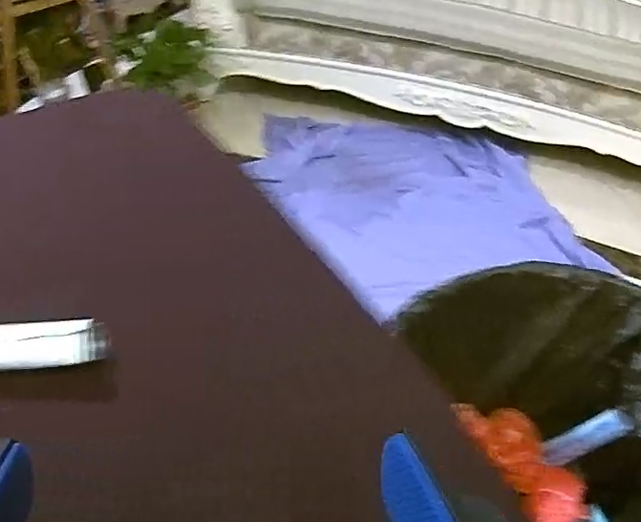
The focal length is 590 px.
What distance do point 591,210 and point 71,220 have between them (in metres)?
1.416

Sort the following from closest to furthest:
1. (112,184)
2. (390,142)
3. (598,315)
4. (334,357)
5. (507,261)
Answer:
1. (334,357)
2. (112,184)
3. (598,315)
4. (507,261)
5. (390,142)

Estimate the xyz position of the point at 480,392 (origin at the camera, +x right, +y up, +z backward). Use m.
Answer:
(0.105, -0.082, -0.364)

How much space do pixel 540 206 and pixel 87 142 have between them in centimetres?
125.2

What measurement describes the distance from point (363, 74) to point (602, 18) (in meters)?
0.671

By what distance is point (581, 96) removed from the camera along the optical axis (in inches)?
54.53

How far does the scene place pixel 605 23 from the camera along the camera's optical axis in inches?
49.29

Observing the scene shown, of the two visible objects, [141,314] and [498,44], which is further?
[498,44]

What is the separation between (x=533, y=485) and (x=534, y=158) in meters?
1.372

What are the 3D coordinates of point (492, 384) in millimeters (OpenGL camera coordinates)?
(114, -77, -364)

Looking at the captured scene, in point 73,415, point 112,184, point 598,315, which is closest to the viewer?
point 73,415

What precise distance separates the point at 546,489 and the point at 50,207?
33.6 cm

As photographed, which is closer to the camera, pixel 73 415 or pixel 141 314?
pixel 73 415

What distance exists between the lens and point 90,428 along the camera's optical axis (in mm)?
159

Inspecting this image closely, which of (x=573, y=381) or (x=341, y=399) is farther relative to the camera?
(x=573, y=381)

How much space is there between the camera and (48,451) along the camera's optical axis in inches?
5.95

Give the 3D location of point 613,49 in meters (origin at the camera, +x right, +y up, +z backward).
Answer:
(0.743, 0.519, -1.254)

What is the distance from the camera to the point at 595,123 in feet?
4.615

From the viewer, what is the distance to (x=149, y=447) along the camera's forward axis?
0.157 m

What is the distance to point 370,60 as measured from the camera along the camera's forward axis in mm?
1528

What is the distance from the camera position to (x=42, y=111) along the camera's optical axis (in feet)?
1.082

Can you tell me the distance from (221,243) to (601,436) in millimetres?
270

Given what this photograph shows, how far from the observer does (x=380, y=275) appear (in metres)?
1.148
